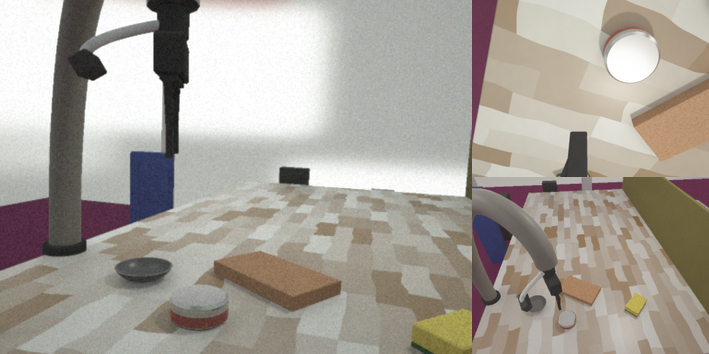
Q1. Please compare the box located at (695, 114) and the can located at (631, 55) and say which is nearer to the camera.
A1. the can

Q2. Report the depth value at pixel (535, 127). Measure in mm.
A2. ~426 mm

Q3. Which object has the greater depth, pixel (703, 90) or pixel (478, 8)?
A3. pixel (478, 8)

